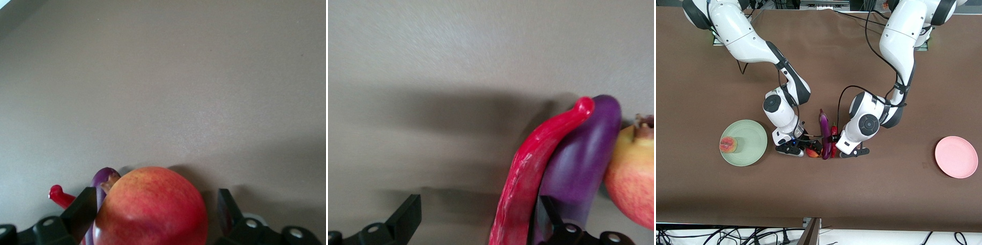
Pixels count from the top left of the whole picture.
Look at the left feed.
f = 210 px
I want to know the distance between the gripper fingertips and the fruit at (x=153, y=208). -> 4.3 centimeters in a straight line.
